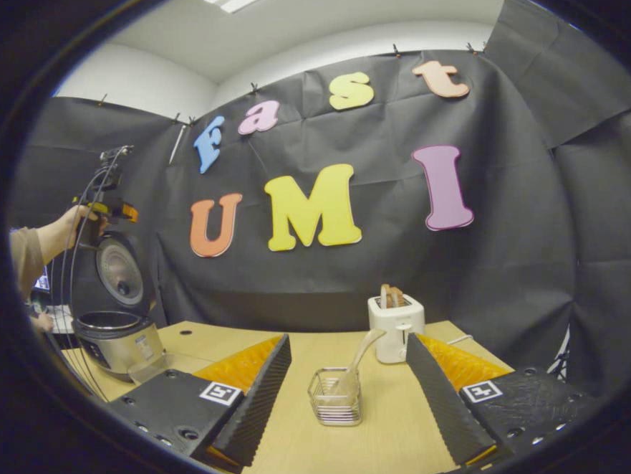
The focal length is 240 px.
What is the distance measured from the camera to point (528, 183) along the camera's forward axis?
525mm

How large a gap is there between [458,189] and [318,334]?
726mm

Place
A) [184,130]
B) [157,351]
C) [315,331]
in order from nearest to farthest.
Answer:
[157,351] < [315,331] < [184,130]

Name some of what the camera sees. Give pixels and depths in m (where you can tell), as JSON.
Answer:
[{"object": "toaster", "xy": [395, 324], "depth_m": 0.458}, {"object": "wire holder", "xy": [335, 406]}, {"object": "spoon", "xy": [355, 363]}, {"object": "cooker", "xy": [119, 338]}]

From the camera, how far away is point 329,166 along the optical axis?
2.737ft

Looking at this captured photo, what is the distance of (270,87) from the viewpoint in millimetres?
1057

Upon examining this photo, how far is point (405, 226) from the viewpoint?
0.707 metres

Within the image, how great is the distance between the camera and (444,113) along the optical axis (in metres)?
0.666

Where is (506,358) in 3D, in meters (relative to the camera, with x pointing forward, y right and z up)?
(0.497, 0.642, -0.468)

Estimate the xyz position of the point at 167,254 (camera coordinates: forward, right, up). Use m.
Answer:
(1.090, -0.807, -0.088)

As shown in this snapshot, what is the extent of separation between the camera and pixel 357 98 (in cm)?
82.8

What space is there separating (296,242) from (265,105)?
0.847 m

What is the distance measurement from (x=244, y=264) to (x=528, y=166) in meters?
1.142

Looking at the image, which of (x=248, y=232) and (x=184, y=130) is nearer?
(x=248, y=232)

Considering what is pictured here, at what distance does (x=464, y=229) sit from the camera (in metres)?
0.635

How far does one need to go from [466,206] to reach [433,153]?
23.2 centimetres

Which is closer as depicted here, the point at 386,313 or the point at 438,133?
the point at 386,313

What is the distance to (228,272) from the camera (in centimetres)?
93.4
